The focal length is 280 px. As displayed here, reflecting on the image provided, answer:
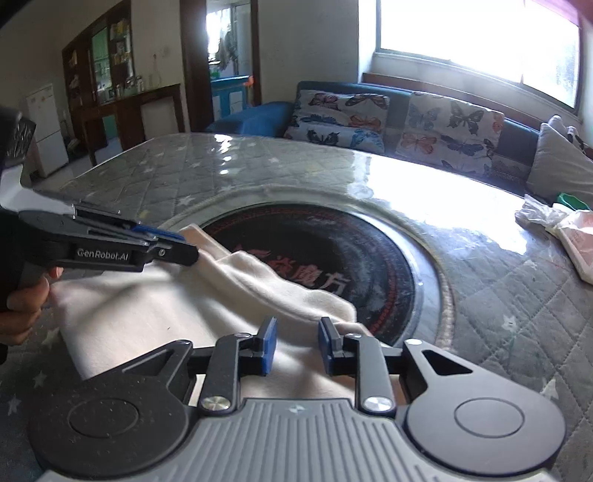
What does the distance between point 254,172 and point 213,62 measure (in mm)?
3743

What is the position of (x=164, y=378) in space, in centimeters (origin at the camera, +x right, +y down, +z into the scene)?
(-3.6, 3.3, 6.3)

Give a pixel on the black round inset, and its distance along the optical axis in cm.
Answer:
(333, 252), 26.2 cm

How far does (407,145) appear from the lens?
1.456 m

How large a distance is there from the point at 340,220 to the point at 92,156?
9.850 ft

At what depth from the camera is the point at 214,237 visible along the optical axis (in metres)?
0.283

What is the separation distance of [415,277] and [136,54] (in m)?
3.413

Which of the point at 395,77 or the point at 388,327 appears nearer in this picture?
the point at 388,327

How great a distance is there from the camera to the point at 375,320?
198 mm

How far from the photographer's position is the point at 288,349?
15.3cm

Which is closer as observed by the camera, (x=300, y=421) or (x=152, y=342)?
(x=300, y=421)

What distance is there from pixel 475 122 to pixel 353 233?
157.5 cm

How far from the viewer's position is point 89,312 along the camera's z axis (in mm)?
158

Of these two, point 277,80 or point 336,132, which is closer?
point 336,132

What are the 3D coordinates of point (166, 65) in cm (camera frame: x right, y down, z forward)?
(-129.2, -190.6, 202.7)

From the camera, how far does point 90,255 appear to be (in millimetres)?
117

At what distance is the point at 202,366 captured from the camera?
0.273 ft

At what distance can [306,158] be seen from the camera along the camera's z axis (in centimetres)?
45.4

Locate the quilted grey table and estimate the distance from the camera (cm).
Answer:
[519, 296], 20.1 cm
